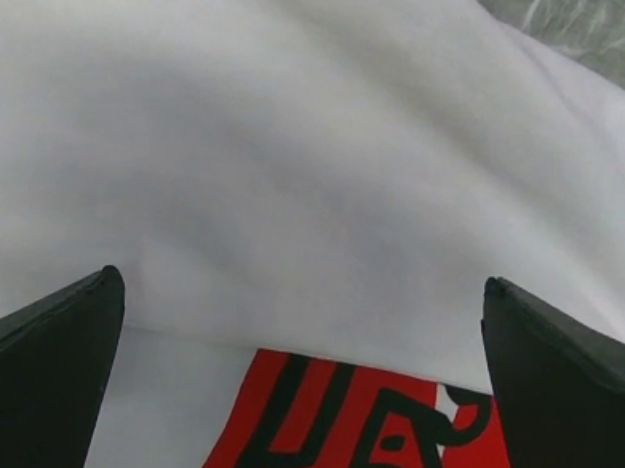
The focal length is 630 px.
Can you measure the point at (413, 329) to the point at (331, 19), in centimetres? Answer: 10.4 cm.
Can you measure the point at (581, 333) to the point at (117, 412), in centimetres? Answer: 13.4 cm.
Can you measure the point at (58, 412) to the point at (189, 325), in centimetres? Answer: 6.9 cm.
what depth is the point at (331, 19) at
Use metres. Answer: 0.175 m.
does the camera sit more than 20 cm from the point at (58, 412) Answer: No.
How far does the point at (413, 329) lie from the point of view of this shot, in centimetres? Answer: 21.1 cm.
